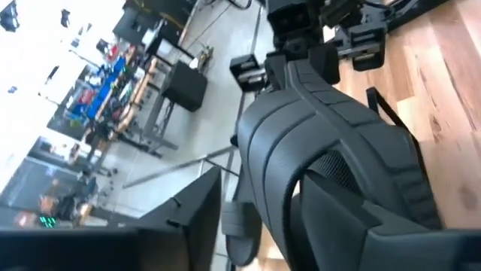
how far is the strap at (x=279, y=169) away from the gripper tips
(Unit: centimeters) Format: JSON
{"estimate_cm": 0.8}
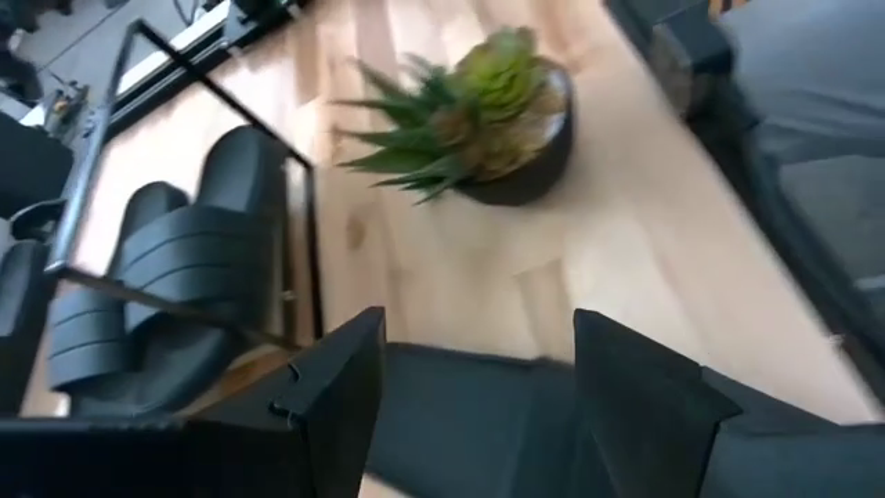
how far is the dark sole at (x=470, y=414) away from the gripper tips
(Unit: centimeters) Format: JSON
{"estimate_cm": 15.5}
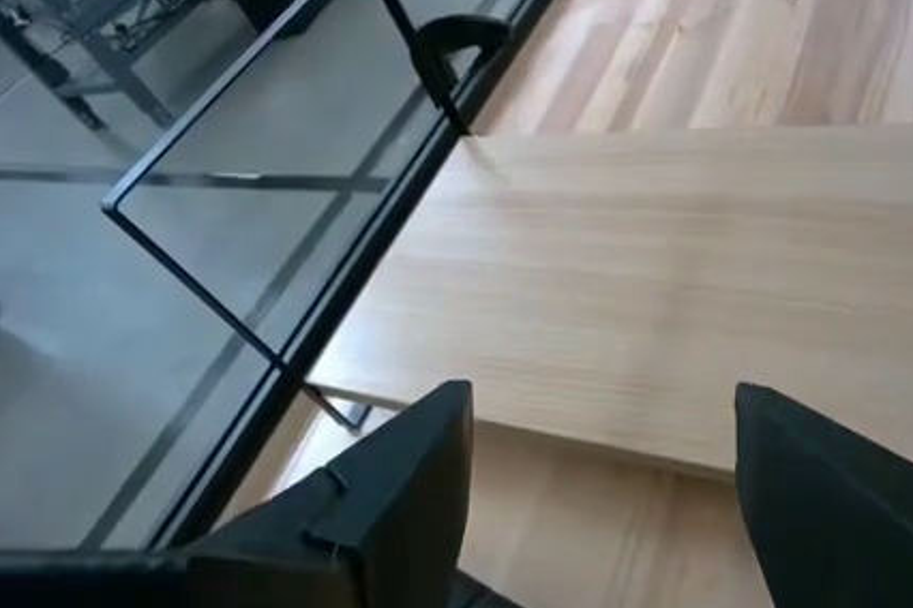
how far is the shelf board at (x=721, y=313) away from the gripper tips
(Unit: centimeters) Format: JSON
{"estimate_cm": 21.1}
